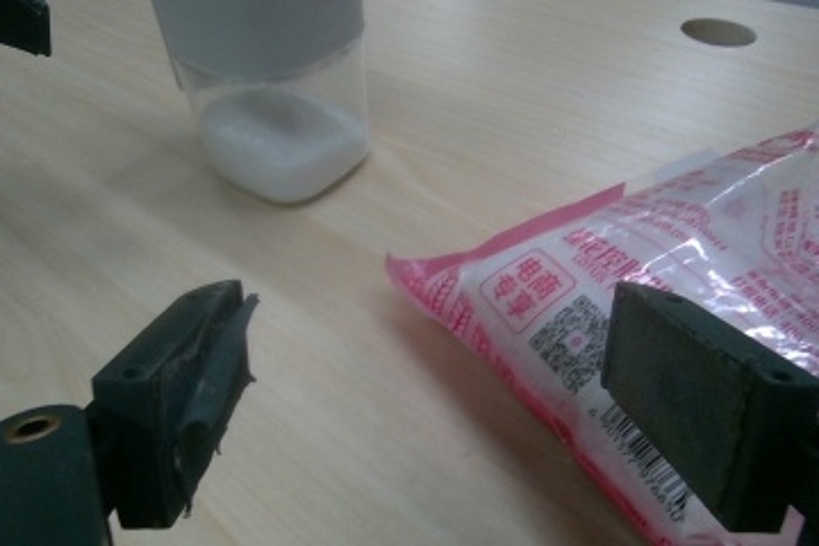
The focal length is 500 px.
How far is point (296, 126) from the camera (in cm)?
21.9
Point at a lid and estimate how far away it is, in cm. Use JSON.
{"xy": [237, 39], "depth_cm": 18.0}
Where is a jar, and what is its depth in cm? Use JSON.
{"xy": [265, 53], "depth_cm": 18.4}
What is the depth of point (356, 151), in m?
0.25
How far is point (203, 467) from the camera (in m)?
0.07
